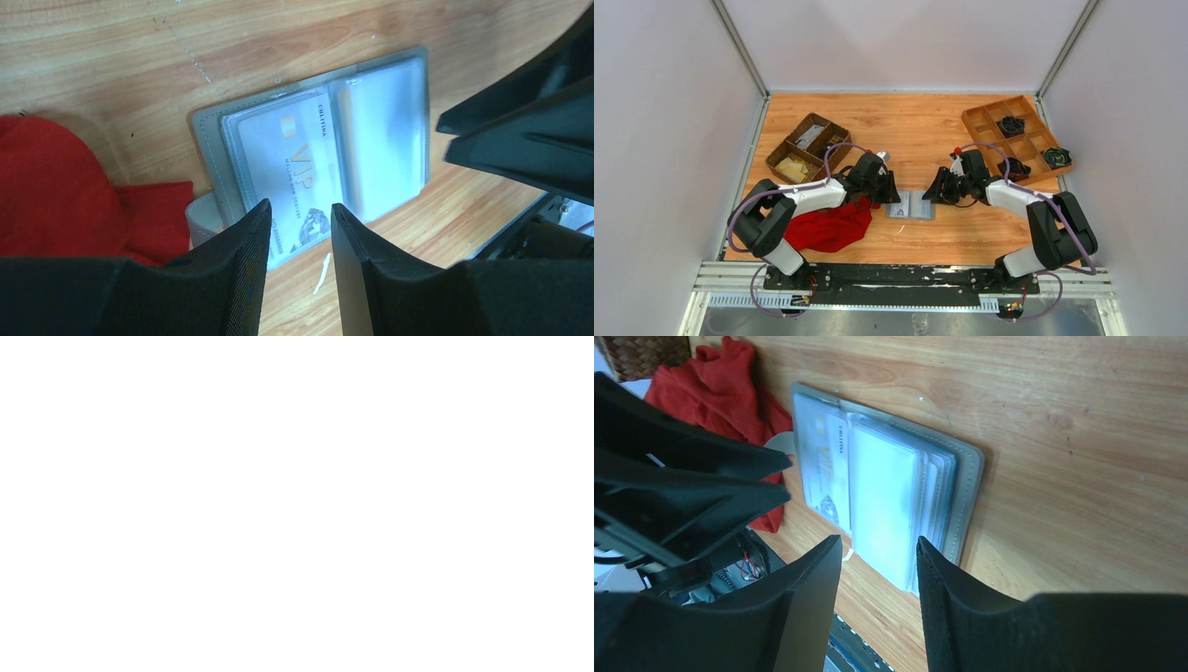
> The pale credit card near (287, 155) and the card holder near (206, 140), which one is more close to the robot fingers?
pale credit card
> Looking at this photo, what's the depth of the small white scrap near (323, 273)? (Unit: cm)
21.9
> Is the small white scrap near (323, 273) left or right of the robot hand?
right
